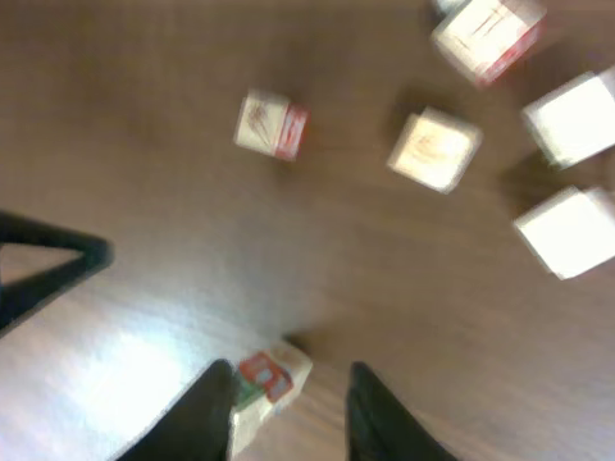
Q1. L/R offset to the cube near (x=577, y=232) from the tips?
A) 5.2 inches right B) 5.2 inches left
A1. A) 5.2 inches right

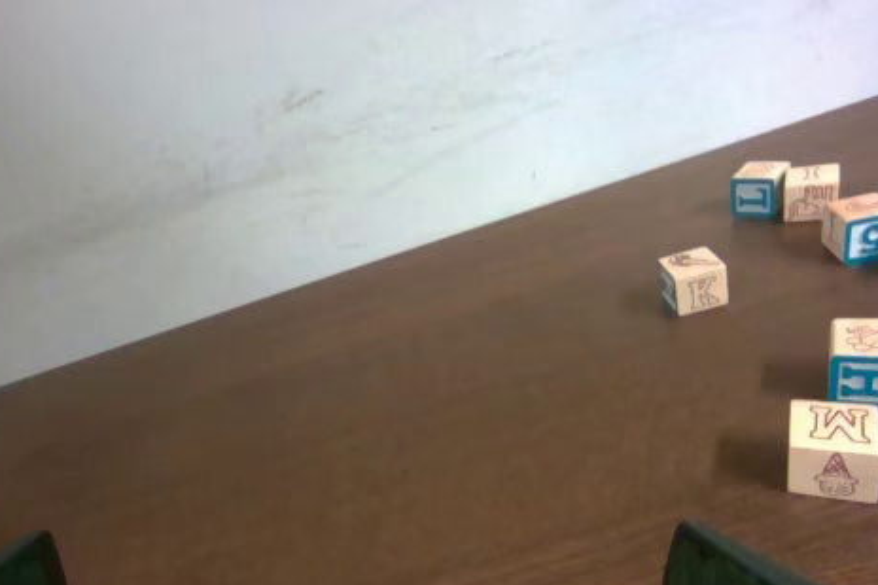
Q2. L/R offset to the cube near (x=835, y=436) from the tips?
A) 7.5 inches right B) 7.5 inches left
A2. A) 7.5 inches right

